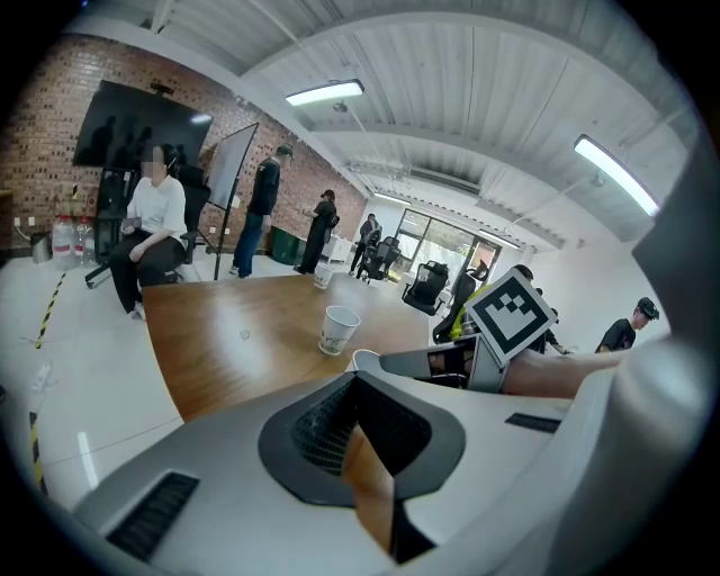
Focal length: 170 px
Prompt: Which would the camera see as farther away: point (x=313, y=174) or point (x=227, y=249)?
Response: point (x=313, y=174)

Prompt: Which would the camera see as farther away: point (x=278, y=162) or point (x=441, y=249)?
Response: point (x=441, y=249)

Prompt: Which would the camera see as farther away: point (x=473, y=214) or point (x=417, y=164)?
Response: point (x=473, y=214)

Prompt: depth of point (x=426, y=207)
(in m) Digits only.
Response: 4.81

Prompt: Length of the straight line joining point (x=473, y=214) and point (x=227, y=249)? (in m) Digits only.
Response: 5.84

